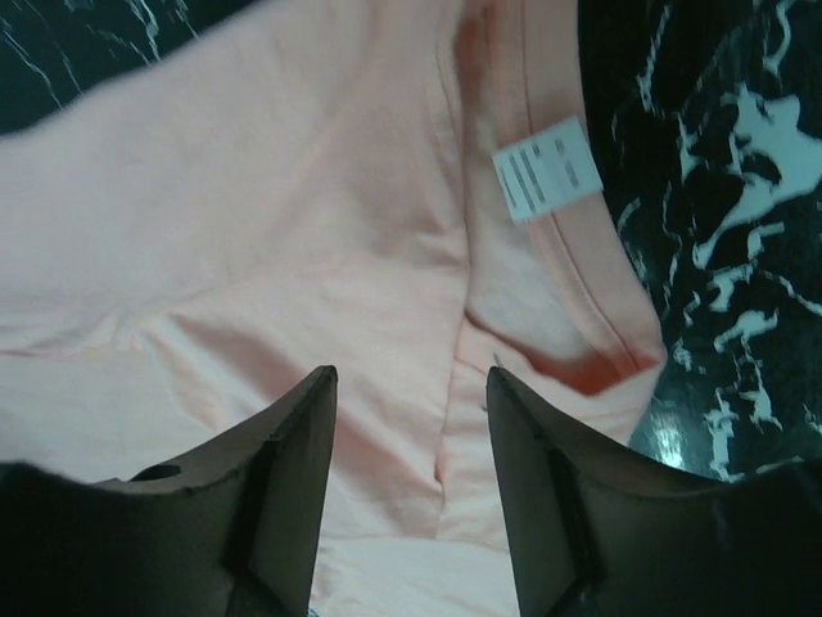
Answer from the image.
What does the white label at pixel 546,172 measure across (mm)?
30 mm
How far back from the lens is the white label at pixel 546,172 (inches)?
6.7 in
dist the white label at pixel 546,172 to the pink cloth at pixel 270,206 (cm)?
11.7 cm
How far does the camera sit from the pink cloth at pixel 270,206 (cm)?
21.7 cm
